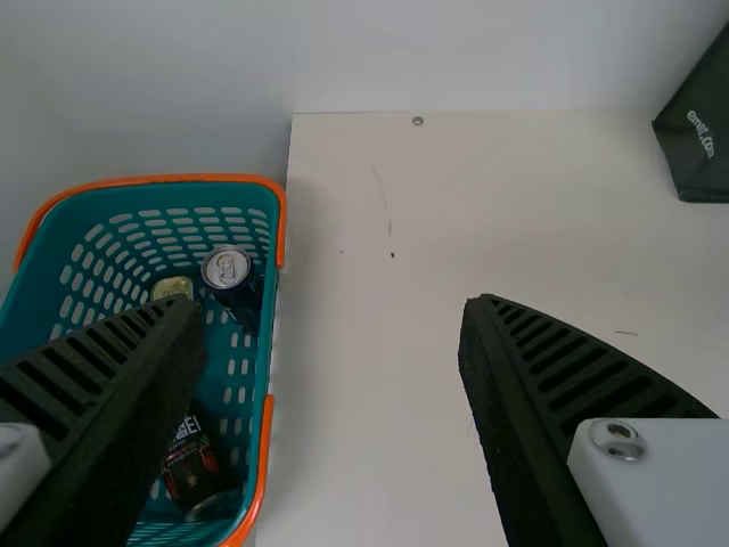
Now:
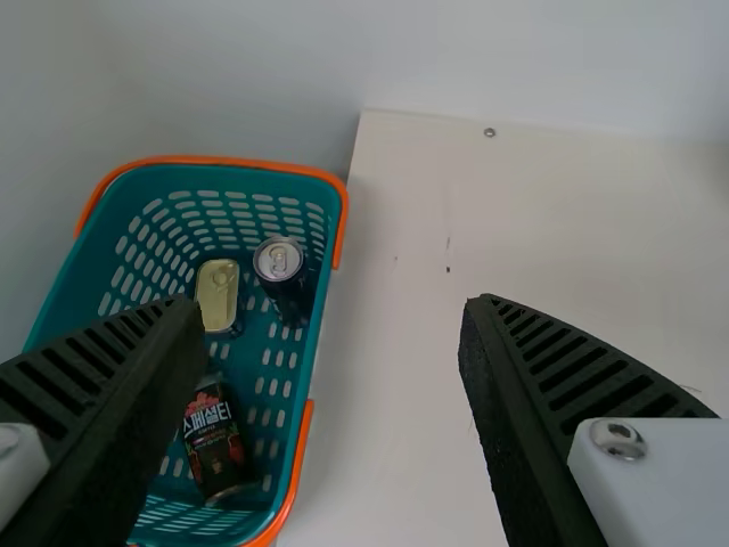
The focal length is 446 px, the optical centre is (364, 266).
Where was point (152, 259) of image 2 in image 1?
[101, 285]
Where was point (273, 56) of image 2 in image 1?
[198, 71]
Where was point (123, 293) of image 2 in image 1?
[74, 322]
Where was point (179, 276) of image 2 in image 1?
[132, 299]
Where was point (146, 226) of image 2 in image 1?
[90, 253]
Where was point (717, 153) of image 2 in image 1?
[626, 117]
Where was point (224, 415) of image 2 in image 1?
[194, 428]
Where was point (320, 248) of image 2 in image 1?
[267, 252]
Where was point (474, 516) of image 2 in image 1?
[442, 484]
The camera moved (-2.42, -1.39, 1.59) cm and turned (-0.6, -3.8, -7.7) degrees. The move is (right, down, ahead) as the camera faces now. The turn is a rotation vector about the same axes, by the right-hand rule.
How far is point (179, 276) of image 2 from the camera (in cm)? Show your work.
Match in image 1: (132, 299)
Lens distortion: small
With the camera's turn undone = (132, 299) rotated by (0.6, 3.8, 7.7) degrees = (166, 265)
Disparity in x = 166 − 179 = -13 px
Pixels from centre = 166 − 364 = -198 px
Depth = (focal length × move right − pixels from centre × move ahead) ÷ disparity = (446 × (-2.42) − (-198) × 1.59) ÷ (-13) = (-1079.32 − (-314.82)) ÷ (-13) = -764.5 ÷ (-13) = 58.8 cm
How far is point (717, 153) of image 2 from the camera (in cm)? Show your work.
Match in image 1: (626, 117)
Lens distortion: small
With the camera's turn undone = (626, 117) rotated by (0.6, 3.8, 7.7) degrees = (688, 145)
Disparity in x = 688 − 717 = -29 px
Pixels from centre = 688 − 364 = 324 px
Depth = (focal length × move right − pixels from centre × move ahead) ÷ disparity = (446 × (-2.42) − 324 × 1.59) ÷ (-29) = (-1079.32 − 515.16) ÷ (-29) = -1594.48 ÷ (-29) = 55.0 cm
